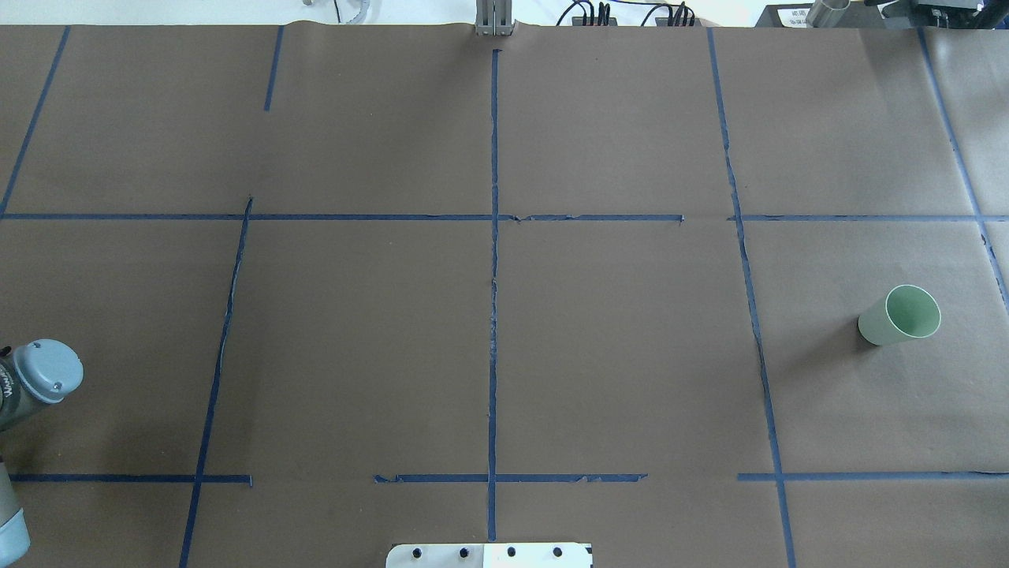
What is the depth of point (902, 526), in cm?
73.7
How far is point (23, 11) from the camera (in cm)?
117.1
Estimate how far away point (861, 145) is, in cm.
94.9
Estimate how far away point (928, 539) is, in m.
0.737
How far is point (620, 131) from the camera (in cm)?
96.2
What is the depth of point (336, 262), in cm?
86.4
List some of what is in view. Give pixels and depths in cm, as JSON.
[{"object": "green plastic cup", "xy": [906, 312], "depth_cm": 80.6}, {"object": "steel tumbler cup", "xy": [820, 15], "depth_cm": 107.8}, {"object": "aluminium frame post", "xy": [493, 17], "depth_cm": 99.2}]
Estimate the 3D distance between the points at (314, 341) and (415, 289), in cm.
16.9
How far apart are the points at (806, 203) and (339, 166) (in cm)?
77.9
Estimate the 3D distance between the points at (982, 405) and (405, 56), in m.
1.079
